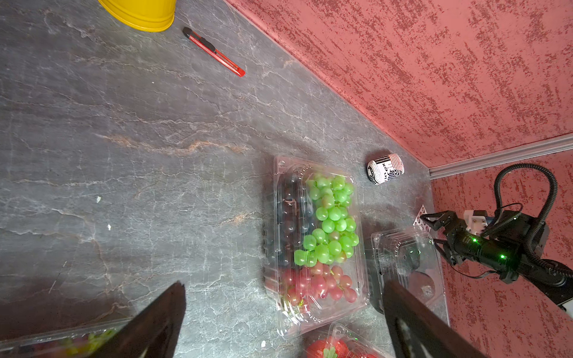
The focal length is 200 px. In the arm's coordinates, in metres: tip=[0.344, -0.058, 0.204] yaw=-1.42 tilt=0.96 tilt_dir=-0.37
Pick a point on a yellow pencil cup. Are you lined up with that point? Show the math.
Yellow pencil cup: pixel (150, 15)
Going straight down, the gripper lands at: (191, 266)
Offset right in the picture ≈ -0.094 m
Offset up in the picture ≈ 0.284 m
Picture right, in the arm's axes = (cos(yaw), sin(yaw)) = (cos(-1.42), sin(-1.42)) = (0.150, -0.989)
Picture up, in the arm's axes = (-sin(yaw), cos(yaw)) = (0.989, 0.150)
Move = offset right × picture right + offset up × picture up = -0.094 × (0.150, -0.989) + 0.284 × (0.989, 0.150) = (0.267, 0.136) m
New position = tip + move = (0.344, -0.058) + (0.267, 0.136) = (0.611, 0.078) m
Length of the move = √(0.267² + 0.136²) = 0.300 m
Lined up (within 0.02 m)? 0.300 ≥ 0.02, so no
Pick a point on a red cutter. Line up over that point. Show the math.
Red cutter: pixel (201, 42)
Going straight down, the gripper lands at: (191, 266)
Offset right in the picture ≈ -0.029 m (as if seen from straight overhead; perspective puts the point's pixel right of the landing spot)
Offset up in the picture ≈ 0.302 m
Picture right, in the arm's axes = (cos(yaw), sin(yaw)) = (cos(-1.42), sin(-1.42)) = (0.150, -0.989)
Picture up, in the arm's axes = (-sin(yaw), cos(yaw)) = (0.989, 0.150)
Move = offset right × picture right + offset up × picture up = -0.029 × (0.150, -0.989) + 0.302 × (0.989, 0.150) = (0.294, 0.074) m
New position = tip + move = (0.344, -0.058) + (0.294, 0.074) = (0.638, 0.016) m
Length of the move = √(0.294² + 0.074²) = 0.303 m
Already lined up (within 0.02 m)? 0.303 ≥ 0.02, so no
